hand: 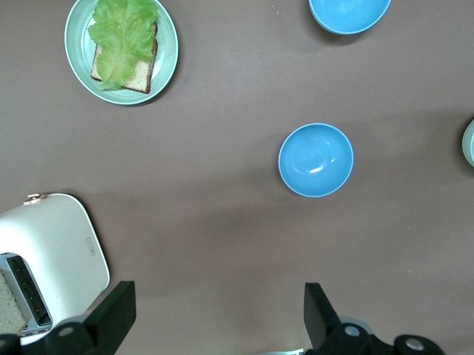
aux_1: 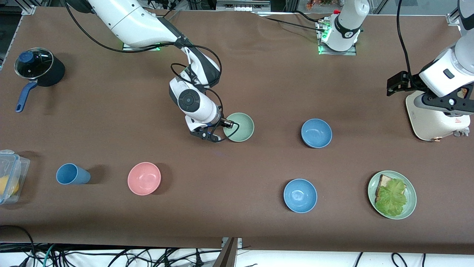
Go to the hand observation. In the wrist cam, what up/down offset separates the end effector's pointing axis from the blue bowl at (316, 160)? Target offset 0.068 m up.
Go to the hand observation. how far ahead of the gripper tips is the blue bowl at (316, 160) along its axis Around 0.394 m to go.
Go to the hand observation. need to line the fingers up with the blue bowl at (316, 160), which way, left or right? Right.
